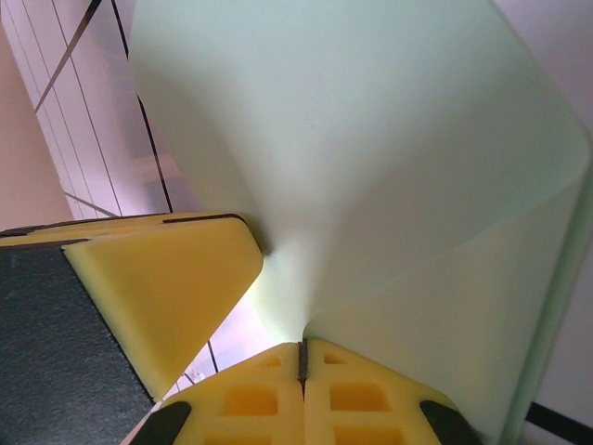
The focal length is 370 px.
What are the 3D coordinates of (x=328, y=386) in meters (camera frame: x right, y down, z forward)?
(0.006, 0.031, 0.068)

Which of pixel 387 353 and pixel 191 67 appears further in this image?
pixel 191 67

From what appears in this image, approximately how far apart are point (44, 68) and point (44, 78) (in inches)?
0.83

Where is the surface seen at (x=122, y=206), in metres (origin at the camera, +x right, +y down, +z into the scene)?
(-0.104, -0.009, 0.218)

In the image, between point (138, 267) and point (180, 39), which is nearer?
point (138, 267)

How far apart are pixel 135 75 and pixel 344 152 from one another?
0.10m

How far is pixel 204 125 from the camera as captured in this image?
103mm

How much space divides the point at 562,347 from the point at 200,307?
63mm

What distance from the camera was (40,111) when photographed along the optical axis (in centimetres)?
39.8

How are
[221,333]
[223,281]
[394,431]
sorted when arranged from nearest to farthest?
[394,431], [223,281], [221,333]

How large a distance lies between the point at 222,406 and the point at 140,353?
18 mm

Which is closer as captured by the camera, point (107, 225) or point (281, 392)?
point (281, 392)

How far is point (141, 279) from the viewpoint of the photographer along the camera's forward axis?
7.1 cm

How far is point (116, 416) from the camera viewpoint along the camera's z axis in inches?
2.76

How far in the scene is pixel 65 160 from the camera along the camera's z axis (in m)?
0.36

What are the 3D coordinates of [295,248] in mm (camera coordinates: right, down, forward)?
(0, 6, 87)

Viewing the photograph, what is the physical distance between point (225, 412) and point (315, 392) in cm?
1.7

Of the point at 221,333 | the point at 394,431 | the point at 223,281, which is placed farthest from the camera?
the point at 221,333

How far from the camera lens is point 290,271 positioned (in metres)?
0.09

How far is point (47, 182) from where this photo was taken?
1.562 feet

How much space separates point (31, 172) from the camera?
0.47 metres

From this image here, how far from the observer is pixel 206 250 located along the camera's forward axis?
3.23 inches

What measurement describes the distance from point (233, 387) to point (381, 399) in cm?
2.8
